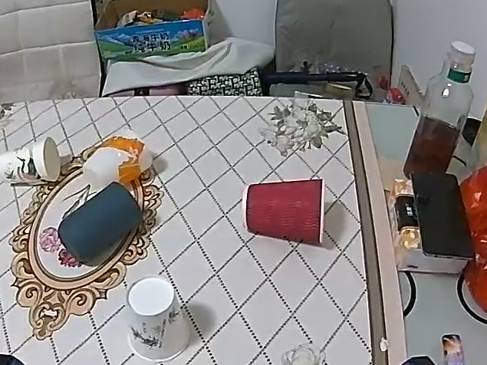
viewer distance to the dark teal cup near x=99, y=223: 62 centimetres
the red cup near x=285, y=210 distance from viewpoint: 62 centimetres
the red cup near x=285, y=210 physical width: 11 centimetres
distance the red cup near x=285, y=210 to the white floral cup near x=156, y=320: 23 centimetres
